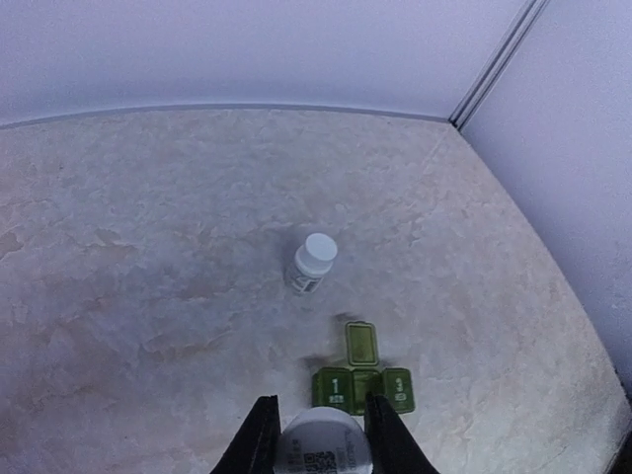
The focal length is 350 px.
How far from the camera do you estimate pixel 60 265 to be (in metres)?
0.258

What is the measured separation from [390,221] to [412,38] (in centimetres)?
34.4

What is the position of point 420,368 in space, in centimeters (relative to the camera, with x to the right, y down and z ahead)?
(10.2, 13.1, 32.1)

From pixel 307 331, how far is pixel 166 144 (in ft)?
0.902

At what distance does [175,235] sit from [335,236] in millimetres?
172

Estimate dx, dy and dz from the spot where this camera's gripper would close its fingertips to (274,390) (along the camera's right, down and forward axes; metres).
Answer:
(-0.037, 0.074, 0.171)

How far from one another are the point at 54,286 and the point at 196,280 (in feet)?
0.439

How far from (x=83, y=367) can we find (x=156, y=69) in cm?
38.3

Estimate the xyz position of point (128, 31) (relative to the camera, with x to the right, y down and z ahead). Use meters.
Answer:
(-0.237, -0.260, 0.341)

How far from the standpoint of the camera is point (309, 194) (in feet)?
1.364

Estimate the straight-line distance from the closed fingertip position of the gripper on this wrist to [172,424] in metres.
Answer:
0.191

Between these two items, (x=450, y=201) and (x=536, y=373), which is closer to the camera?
(x=536, y=373)

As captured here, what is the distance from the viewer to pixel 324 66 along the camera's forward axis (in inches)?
20.44

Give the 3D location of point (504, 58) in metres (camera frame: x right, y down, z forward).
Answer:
(0.400, -0.383, 0.607)

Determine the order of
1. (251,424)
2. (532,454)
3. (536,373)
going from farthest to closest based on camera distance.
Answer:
(536,373)
(532,454)
(251,424)

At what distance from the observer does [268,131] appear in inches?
18.20

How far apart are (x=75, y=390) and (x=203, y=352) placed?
113 millimetres

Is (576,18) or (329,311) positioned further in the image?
(576,18)

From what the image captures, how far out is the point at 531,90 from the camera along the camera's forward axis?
588 mm

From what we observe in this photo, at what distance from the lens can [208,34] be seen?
397 mm

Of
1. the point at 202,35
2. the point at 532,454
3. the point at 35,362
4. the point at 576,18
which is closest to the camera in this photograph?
the point at 35,362

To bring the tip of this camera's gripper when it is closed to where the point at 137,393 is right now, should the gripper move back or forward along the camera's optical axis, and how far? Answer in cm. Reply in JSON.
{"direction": "forward", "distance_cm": 13.1}

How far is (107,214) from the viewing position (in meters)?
0.305

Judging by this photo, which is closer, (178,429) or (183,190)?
(178,429)

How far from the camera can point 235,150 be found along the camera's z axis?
0.419 metres

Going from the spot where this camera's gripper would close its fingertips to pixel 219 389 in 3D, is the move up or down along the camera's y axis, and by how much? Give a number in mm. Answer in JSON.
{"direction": "down", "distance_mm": 69}

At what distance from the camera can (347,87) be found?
0.574 metres
